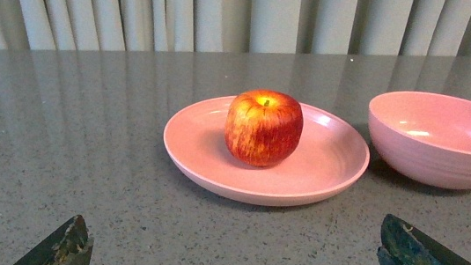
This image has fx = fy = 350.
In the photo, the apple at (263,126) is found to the right of the gripper.
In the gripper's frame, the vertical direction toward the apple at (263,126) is down.
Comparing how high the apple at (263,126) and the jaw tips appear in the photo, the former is higher.
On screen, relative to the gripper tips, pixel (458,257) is lower.
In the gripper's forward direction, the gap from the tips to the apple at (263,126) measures 18.6 centimetres.
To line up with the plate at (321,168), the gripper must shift right.
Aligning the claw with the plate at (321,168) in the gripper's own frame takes 11.0 centimetres right and 11.5 centimetres down.
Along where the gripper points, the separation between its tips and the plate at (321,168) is 19.9 centimetres.
